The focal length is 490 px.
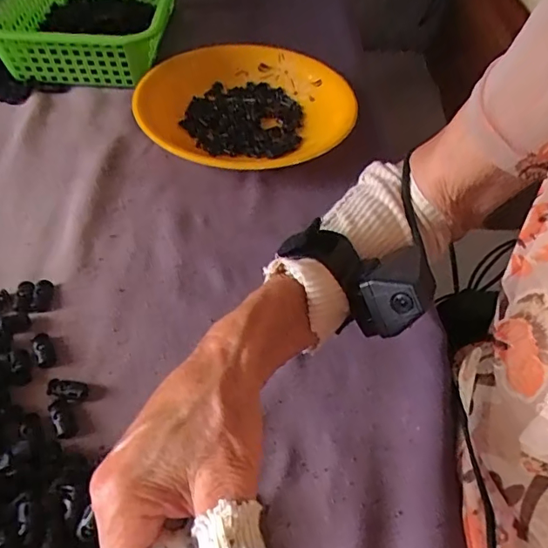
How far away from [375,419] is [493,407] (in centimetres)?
8.6

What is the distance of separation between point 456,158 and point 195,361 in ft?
0.638

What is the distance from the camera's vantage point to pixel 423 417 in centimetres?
35.9

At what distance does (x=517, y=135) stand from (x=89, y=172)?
0.426 meters

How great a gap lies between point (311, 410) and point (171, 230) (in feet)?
0.711

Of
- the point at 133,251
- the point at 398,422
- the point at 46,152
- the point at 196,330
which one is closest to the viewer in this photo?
the point at 398,422

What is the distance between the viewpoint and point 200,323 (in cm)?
40.5

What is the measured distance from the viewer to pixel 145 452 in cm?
19.4

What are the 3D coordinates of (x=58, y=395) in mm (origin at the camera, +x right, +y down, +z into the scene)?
(-154, 87, 354)

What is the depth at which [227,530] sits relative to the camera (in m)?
0.178

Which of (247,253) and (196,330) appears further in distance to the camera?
(247,253)

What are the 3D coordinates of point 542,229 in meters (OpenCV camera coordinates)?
(0.132, -0.022, 0.244)

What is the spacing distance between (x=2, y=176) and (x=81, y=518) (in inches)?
14.41

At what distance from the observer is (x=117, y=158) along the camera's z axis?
20.95 inches

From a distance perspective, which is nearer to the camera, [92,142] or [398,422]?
[398,422]

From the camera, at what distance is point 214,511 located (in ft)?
0.593

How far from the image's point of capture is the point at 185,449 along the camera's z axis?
7.61 inches

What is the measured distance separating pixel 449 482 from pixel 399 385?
7.5cm

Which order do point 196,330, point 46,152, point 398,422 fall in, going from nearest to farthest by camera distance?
point 398,422 < point 196,330 < point 46,152

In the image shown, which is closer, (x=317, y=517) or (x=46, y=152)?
(x=317, y=517)

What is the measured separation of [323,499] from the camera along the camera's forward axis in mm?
324

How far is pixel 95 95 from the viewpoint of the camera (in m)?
0.595

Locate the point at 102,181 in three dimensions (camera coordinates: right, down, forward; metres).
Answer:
(-0.176, -0.095, 0.506)
